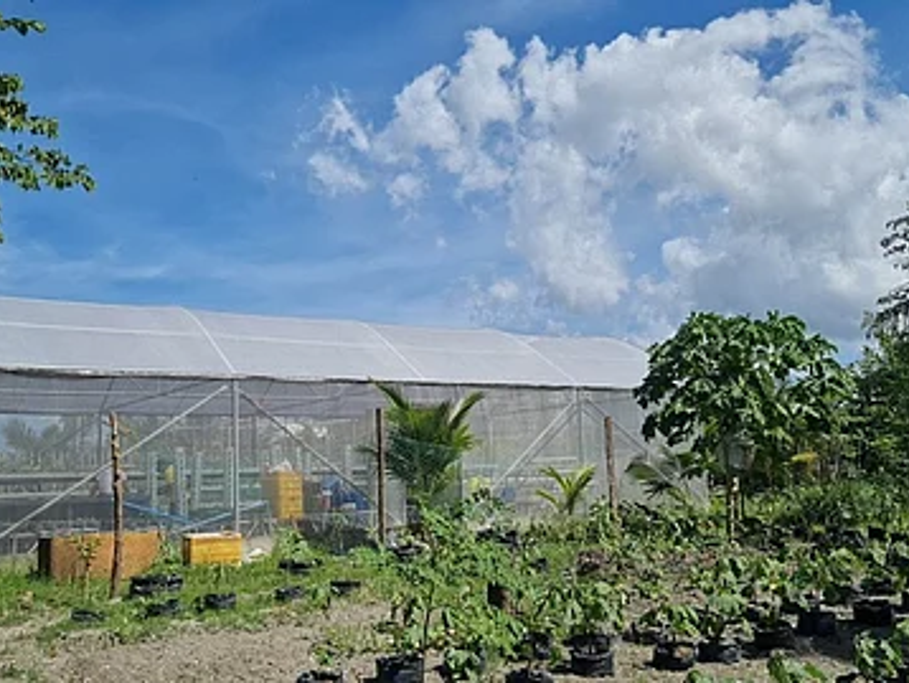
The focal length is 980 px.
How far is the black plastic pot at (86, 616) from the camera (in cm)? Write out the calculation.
Endpoints: (70, 614), (105, 617)
Actual size ≈ 27.6 cm
Apparent size = √((105 − 70)² + (617 − 614)²) = 35 px
Distance = focal length × actual size ÷ apparent size = 980 × 27.6 ÷ 35 = 772.8 cm
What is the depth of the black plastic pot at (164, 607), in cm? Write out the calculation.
Endpoints: (144, 611), (180, 606)
Actual size ≈ 28.9 cm
Apparent size = √((180 − 144)² + (611 − 606)²) = 36 px
Distance = focal length × actual size ÷ apparent size = 980 × 28.9 ÷ 36 = 786.7 cm
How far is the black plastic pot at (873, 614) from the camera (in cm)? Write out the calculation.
Endpoints: (852, 612), (893, 612)
Actual size ≈ 28.8 cm
Apparent size = 893 − 852 = 41 px
Distance = focal length × actual size ÷ apparent size = 980 × 28.8 ÷ 41 = 688.4 cm
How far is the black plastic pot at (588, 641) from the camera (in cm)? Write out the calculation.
Endpoints: (567, 641), (613, 643)
Actual size ≈ 26.8 cm
Apparent size = √((613 − 567)² + (643 − 641)²) = 46 px
Distance = focal length × actual size ÷ apparent size = 980 × 26.8 ÷ 46 = 571.0 cm
